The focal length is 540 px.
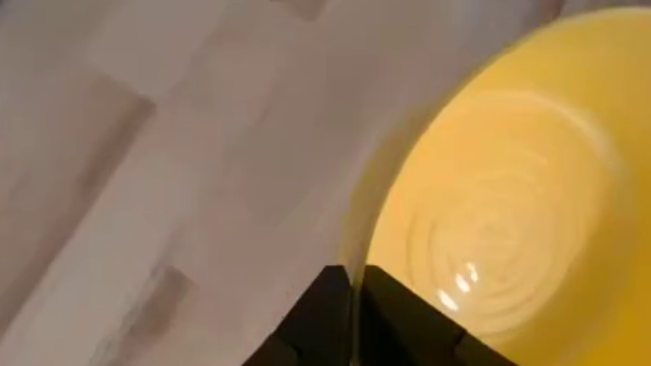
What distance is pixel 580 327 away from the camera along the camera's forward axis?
15.7 cm

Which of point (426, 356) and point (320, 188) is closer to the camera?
point (426, 356)

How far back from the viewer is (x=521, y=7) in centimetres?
25.3

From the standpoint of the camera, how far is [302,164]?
0.239m

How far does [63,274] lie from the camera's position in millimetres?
230

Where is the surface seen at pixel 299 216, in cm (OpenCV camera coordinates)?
(-1.2, 1.5, 23.6)

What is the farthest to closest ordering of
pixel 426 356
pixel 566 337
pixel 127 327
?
pixel 127 327 → pixel 566 337 → pixel 426 356

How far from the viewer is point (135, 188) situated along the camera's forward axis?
23.6cm

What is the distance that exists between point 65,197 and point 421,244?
0.170 m

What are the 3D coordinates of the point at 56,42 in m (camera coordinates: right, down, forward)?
(-0.126, -0.066, 0.244)

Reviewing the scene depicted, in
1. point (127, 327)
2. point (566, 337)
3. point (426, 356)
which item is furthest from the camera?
point (127, 327)

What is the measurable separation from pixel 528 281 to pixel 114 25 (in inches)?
8.22

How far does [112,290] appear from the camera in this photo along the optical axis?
0.752 feet

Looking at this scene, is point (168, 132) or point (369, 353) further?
point (168, 132)

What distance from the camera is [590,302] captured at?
0.159 m

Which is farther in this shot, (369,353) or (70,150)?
(70,150)

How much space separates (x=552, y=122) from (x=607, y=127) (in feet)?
0.050

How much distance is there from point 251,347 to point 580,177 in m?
0.147

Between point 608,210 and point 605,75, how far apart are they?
4.3 cm

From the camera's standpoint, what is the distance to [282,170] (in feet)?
0.783

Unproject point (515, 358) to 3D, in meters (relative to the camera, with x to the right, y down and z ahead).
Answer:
(0.054, 0.050, 0.153)

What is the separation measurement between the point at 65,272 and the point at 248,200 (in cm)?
8.8

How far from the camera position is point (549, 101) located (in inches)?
5.82
